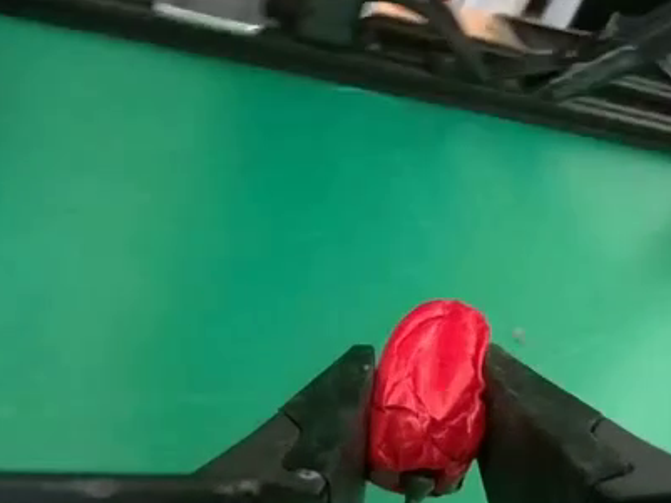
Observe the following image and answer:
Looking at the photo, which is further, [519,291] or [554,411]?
[519,291]

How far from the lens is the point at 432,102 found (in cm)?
32.9

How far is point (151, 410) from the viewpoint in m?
0.165

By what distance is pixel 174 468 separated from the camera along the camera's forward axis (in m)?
0.153

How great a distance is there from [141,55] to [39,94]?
5.7 cm

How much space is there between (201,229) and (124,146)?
0.189 ft

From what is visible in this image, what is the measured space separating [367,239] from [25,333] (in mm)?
130

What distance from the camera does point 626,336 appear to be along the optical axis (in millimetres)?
232

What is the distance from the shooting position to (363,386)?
82 mm

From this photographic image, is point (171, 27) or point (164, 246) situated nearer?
point (164, 246)

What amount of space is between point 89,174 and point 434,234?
148mm

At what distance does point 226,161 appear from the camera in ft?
0.815

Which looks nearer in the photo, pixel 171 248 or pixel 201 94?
pixel 171 248

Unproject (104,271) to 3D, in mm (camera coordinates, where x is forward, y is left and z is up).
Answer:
(195, 81, -7)

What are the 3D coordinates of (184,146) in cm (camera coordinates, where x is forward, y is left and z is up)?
(24.9, 6.7, 4.7)

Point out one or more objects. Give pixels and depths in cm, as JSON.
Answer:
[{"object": "red pepper", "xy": [427, 386], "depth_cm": 8.9}, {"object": "green mat", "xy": [131, 249], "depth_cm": 20.5}]

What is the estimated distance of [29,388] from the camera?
0.162m

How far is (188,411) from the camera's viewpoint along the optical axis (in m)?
0.167
